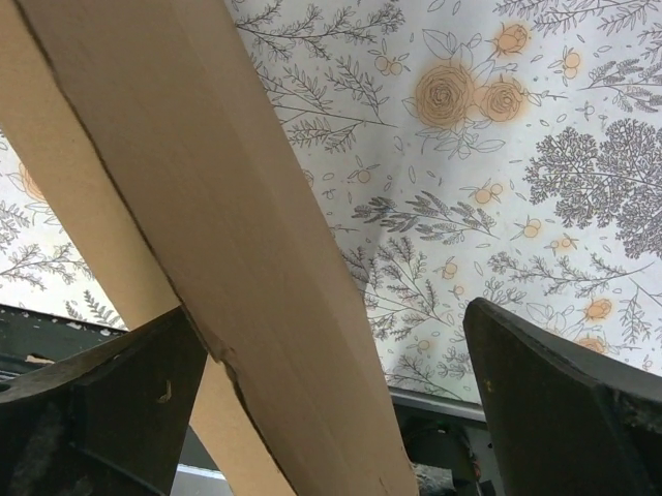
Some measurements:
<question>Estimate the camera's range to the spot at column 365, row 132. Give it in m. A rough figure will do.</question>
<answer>0.32</answer>
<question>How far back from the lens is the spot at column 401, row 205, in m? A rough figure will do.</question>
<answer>0.33</answer>
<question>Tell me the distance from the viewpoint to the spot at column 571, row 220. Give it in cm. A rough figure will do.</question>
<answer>33</answer>
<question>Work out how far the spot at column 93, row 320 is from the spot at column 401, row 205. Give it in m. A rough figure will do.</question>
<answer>0.26</answer>
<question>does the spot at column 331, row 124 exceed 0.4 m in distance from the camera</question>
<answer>No.</answer>
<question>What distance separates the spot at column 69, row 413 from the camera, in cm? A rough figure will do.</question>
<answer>7</answer>
